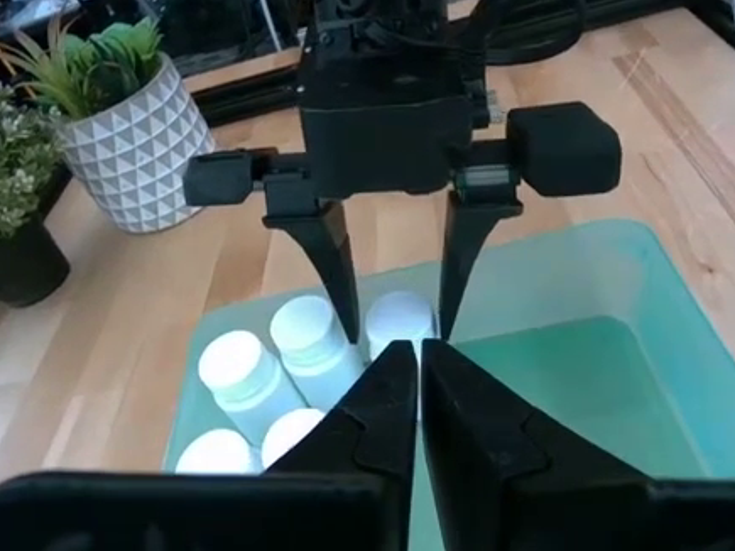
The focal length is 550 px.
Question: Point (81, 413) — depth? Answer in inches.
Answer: about 15.2 inches

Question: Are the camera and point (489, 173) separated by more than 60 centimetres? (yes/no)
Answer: no

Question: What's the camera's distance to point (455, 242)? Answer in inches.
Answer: about 10.0 inches

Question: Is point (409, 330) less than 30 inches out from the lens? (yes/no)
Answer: yes

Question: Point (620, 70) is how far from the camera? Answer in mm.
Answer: about 528 millimetres

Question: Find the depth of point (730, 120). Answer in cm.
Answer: about 43.4 centimetres

